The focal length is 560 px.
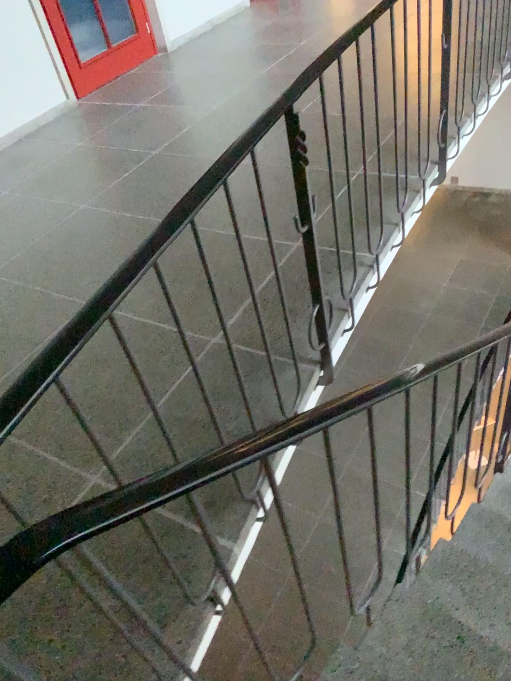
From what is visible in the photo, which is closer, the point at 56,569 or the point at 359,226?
the point at 56,569

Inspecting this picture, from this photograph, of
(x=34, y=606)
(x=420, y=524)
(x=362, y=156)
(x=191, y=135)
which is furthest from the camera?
(x=191, y=135)

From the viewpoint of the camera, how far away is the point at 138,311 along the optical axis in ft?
7.11

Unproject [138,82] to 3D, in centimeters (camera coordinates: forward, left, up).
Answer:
(484, 99, 215)

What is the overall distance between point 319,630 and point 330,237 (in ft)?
5.12

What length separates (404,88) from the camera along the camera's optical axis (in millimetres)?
2736

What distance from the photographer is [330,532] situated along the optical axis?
129 centimetres

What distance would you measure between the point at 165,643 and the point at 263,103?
11.5 feet

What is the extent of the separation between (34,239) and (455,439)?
2329 mm

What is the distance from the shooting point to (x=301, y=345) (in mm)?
2051

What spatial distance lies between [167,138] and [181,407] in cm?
244

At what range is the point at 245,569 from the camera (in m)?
1.10

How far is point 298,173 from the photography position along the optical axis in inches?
61.1

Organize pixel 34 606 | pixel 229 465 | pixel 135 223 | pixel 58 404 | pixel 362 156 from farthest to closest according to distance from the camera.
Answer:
pixel 135 223 > pixel 362 156 > pixel 58 404 > pixel 34 606 > pixel 229 465

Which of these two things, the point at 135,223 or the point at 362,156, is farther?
the point at 135,223

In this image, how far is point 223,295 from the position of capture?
2.24 metres

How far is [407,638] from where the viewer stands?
1566 millimetres

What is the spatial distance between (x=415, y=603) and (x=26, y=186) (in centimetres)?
320

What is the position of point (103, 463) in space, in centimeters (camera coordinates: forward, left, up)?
(175, 47, -40)

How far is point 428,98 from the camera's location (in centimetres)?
277

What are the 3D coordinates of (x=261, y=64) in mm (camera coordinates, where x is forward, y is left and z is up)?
(4578, -54, 2187)

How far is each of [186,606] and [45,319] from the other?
1.52m

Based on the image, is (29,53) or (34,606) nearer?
(34,606)
